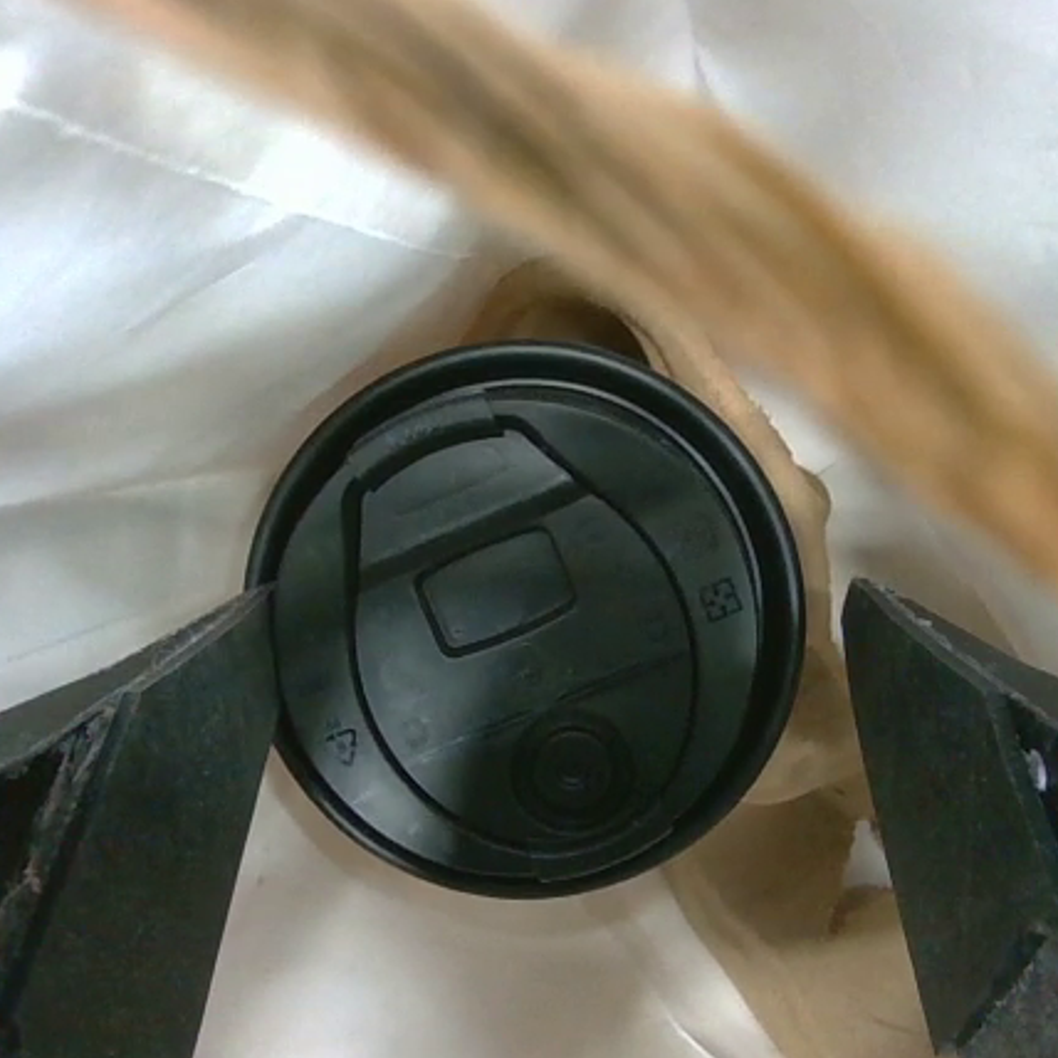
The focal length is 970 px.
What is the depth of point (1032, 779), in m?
0.09
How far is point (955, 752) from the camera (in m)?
0.11
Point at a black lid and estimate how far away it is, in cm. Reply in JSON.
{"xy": [530, 557], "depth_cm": 13.9}
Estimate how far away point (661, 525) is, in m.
0.14
